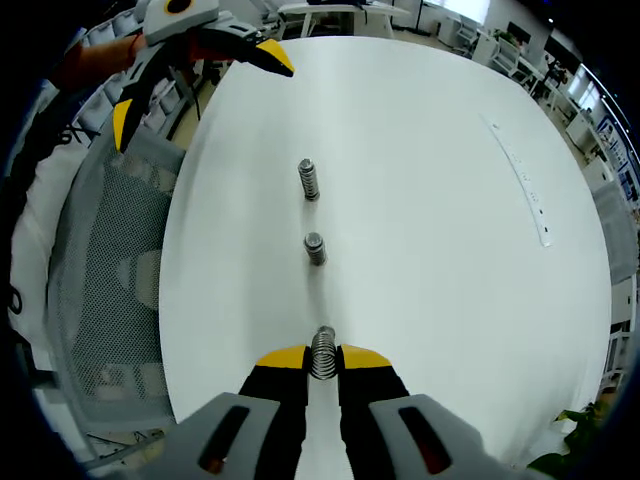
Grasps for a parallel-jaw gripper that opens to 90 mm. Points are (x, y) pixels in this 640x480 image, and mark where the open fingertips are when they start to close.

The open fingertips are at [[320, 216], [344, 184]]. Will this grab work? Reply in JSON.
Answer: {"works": false, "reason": "misses"}

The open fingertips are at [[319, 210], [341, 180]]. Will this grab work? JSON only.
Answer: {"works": false, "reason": "misses"}

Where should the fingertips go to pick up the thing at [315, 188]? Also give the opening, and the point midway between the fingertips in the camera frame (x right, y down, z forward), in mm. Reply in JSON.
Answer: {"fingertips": [[291, 186], [327, 180]], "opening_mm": 38, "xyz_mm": [-15, -65, 207]}

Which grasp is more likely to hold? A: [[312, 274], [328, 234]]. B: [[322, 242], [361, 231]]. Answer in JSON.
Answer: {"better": "A", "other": "finger_hits_object"}

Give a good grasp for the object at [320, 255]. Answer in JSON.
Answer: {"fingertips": [[296, 258], [336, 246]]}

